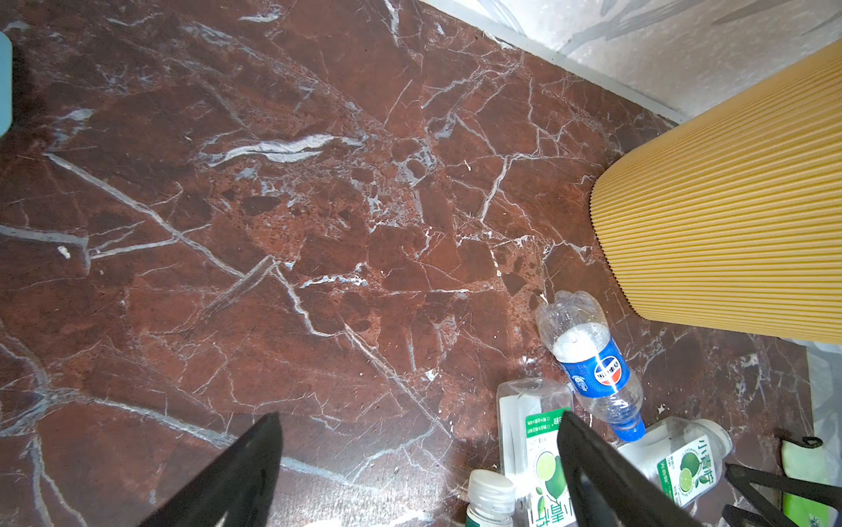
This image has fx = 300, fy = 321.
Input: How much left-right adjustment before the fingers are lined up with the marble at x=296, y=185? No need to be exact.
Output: left: 4 inches
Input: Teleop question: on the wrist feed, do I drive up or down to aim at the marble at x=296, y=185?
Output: up
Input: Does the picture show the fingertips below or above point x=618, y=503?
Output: above
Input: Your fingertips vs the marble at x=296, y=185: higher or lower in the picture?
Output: lower
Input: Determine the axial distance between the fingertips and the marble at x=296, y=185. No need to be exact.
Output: about 8 inches
